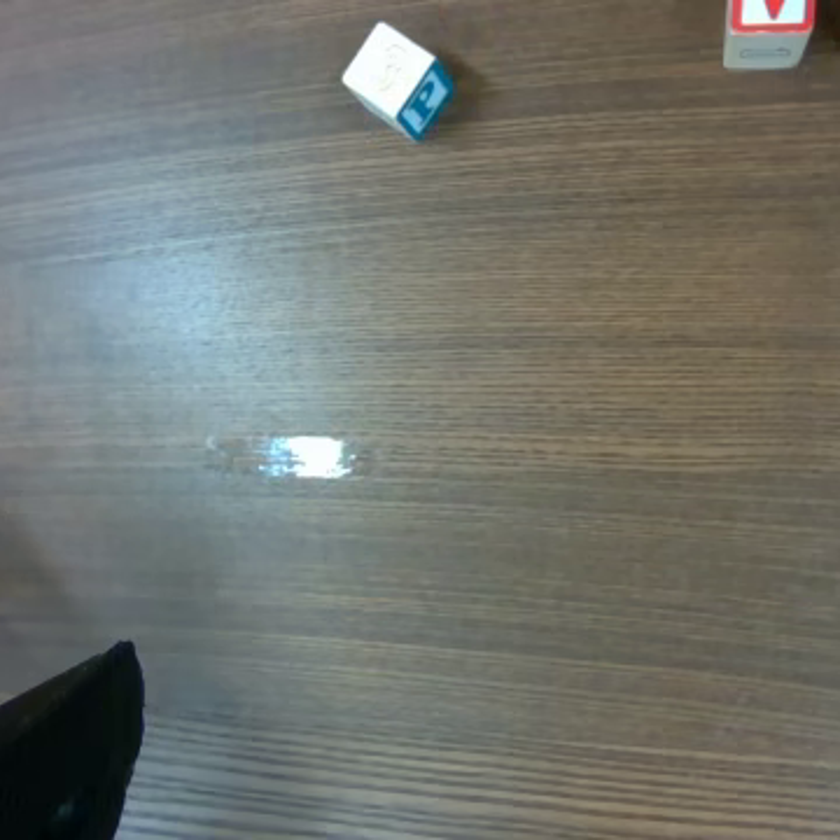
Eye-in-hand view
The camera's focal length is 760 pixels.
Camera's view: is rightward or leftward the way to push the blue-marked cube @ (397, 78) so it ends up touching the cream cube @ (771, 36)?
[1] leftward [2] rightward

2

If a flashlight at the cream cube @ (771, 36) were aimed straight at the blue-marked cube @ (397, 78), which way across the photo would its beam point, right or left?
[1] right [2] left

2

